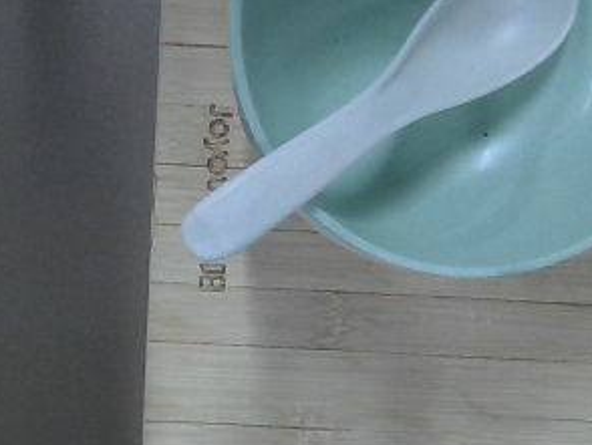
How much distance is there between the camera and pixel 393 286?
0.356 metres

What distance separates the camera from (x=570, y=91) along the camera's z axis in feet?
0.987

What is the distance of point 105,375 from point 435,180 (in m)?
0.153

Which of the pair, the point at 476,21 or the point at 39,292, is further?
the point at 39,292

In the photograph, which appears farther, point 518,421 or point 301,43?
point 518,421

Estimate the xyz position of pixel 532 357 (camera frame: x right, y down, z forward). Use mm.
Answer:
(91, 52, 356)

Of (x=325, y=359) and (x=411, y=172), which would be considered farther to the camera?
(x=325, y=359)

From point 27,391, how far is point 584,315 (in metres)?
0.219

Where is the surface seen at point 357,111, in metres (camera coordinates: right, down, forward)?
(0.017, -0.030, 0.261)

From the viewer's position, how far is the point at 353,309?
1.166 feet

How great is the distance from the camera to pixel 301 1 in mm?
282

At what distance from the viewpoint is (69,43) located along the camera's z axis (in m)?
0.369

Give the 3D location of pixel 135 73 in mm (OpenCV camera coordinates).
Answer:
(-62, -58, 369)

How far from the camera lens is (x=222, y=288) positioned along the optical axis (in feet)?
1.163

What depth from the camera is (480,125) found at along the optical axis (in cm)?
30.6

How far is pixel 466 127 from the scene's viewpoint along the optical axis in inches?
12.02

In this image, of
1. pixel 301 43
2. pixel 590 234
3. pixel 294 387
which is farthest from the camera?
pixel 294 387

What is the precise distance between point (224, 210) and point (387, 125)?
55 millimetres

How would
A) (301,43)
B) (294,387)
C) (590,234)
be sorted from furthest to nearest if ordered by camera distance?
1. (294,387)
2. (301,43)
3. (590,234)

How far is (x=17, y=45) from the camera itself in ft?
1.210

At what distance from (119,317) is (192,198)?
2.18 inches

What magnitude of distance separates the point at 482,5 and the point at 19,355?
0.214 m

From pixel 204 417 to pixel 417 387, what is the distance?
3.26 inches
